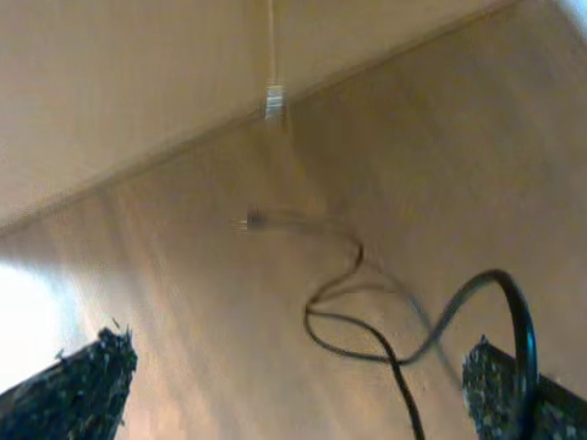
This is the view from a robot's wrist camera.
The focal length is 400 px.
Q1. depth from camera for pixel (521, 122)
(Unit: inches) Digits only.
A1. 18.9

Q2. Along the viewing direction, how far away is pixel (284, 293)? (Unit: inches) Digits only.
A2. 17.1

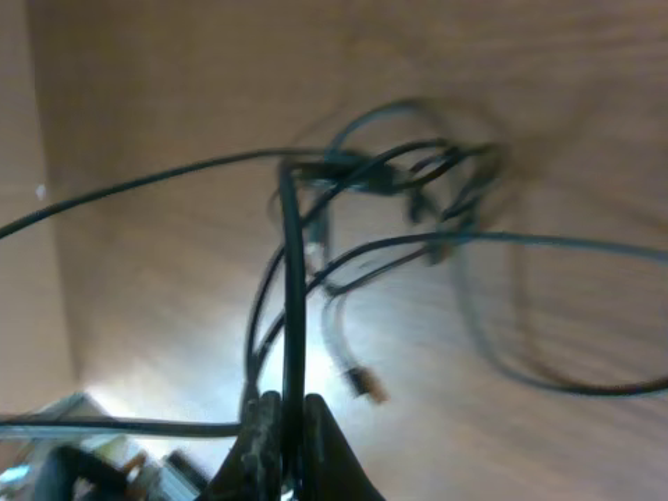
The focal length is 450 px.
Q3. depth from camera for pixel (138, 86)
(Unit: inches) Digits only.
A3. 19.1

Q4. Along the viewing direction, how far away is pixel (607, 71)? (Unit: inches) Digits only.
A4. 8.8

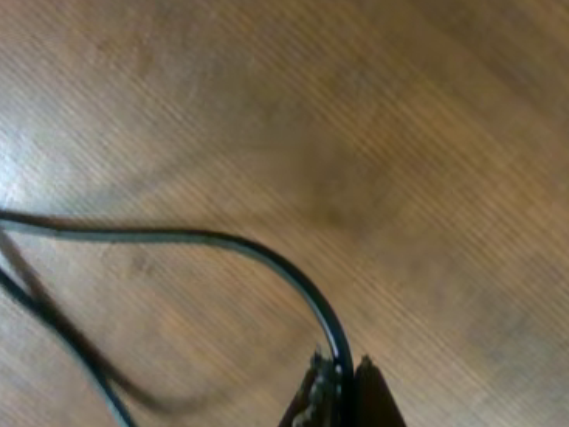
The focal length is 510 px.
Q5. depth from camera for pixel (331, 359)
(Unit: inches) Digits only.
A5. 5.2

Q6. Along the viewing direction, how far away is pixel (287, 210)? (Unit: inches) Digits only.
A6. 5.1

